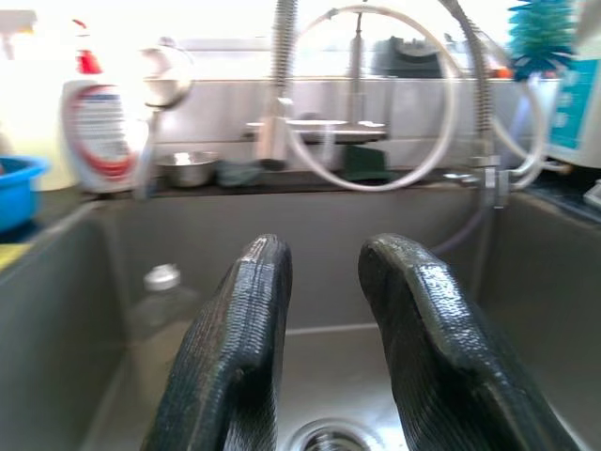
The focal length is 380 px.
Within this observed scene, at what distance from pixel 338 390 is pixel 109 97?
44.3cm

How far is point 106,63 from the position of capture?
0.43 m

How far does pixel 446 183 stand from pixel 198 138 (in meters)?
0.34

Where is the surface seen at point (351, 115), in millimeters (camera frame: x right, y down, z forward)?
(63, -140, 481)

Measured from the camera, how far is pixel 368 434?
0.41 metres

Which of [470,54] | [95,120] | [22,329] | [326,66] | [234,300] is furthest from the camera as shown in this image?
[326,66]

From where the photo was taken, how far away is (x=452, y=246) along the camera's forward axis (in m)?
0.53

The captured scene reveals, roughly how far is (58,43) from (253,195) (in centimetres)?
27.5

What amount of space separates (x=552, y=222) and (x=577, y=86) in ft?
0.58

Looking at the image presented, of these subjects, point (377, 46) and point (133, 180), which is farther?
point (377, 46)

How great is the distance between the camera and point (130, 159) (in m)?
0.45

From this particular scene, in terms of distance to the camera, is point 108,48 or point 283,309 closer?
point 283,309

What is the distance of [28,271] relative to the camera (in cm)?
31.1

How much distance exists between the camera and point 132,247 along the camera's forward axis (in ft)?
1.58

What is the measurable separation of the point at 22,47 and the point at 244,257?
0.50 meters

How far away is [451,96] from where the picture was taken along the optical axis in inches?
20.17

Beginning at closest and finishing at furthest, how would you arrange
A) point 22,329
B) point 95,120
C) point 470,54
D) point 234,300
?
point 234,300
point 22,329
point 470,54
point 95,120

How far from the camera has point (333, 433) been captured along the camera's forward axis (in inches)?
16.17

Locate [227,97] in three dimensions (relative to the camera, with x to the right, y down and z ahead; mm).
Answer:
(-99, -169, 496)

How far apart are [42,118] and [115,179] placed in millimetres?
106

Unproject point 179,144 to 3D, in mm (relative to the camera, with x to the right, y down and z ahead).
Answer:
(-164, -108, 501)

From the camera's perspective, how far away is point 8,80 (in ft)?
1.40

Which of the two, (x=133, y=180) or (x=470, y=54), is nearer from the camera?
(x=470, y=54)
